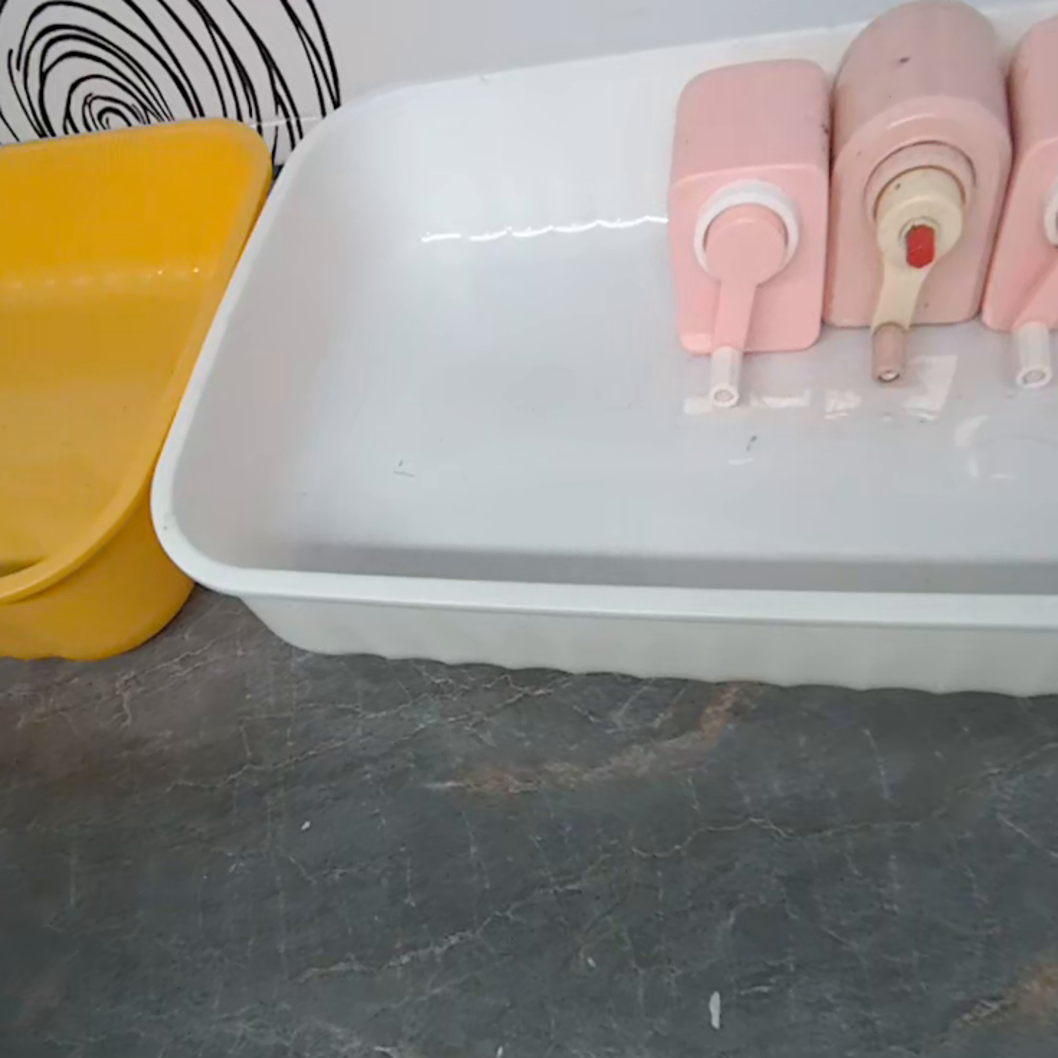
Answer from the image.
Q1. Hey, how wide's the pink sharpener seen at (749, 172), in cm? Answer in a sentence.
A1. Width-wise, the pink sharpener seen at (749, 172) comes in at 5.1 cm.

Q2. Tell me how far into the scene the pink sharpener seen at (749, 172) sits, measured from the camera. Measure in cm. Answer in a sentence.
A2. Measured from the camera, the pink sharpener seen at (749, 172) is 32.3 cm away.

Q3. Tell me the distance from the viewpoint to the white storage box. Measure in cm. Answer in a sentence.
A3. The camera is separated from the white storage box by 39.0 cm.

